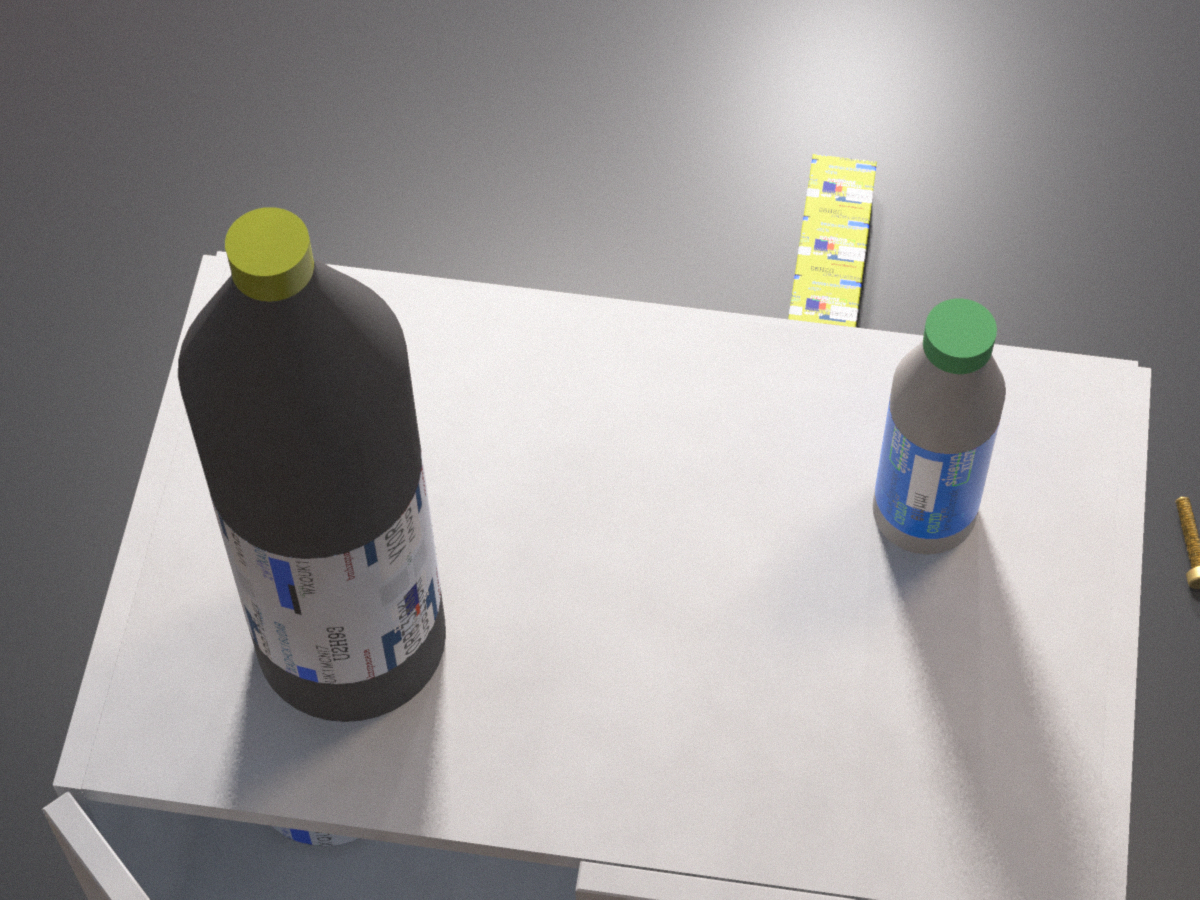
Between the box located at (x=833, y=241) and the bottle located at (x=316, y=474), the one closer to the camera is the bottle.
Of the bolt located at (x=1190, y=540) and the spot at pixel (x=1111, y=794), the camera is farther from the bolt located at (x=1190, y=540).
In camera coordinates, the spot at pixel (x=861, y=49) has a depth of 195 cm.
The depth of the spot at pixel (x=269, y=161) is 190 cm.
Seen from the camera, the spot at pixel (x=236, y=331) lies at a depth of 92 cm.
The range from the camera to the spot at pixel (x=922, y=556) is 118 cm.
Looking at the spot at pixel (x=977, y=773) and the spot at pixel (x=811, y=264), what sits nearer the lens is the spot at pixel (x=977, y=773).
The Euclidean distance from the bolt located at (x=1190, y=540) to the spot at pixel (x=922, y=556) measures 58 cm.
